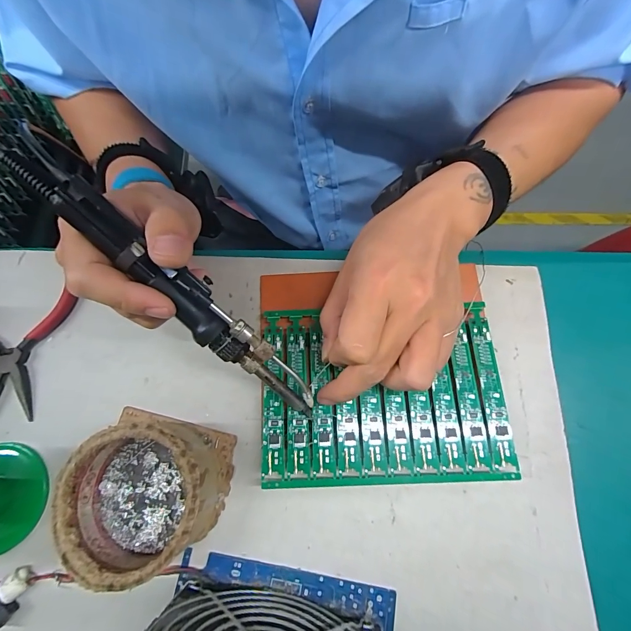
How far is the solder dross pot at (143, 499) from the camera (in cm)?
21.1
